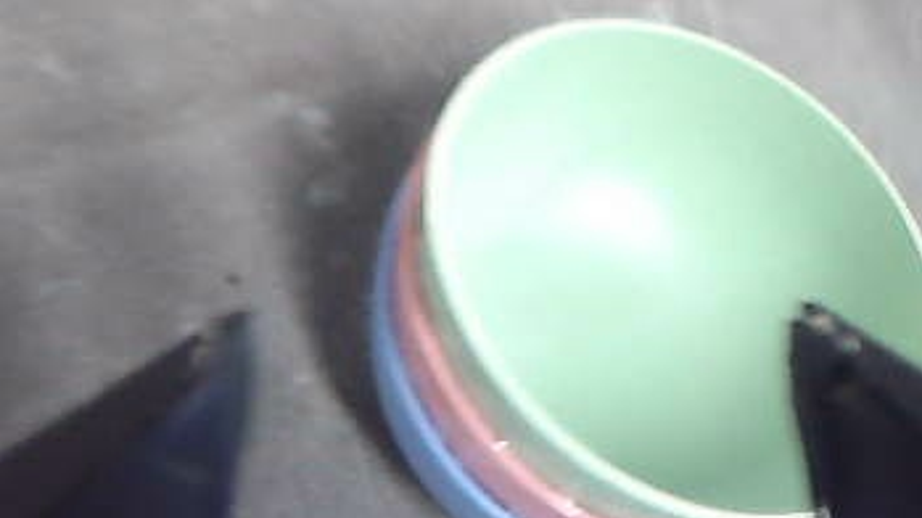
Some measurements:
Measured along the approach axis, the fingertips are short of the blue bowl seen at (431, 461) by 5.8 inches.
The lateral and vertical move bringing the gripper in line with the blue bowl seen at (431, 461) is 1.0 inches left and 5.0 inches down.
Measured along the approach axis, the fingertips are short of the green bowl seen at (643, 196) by 10.0 inches.
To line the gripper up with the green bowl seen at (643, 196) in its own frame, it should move 1.6 inches right and 3.9 inches down.
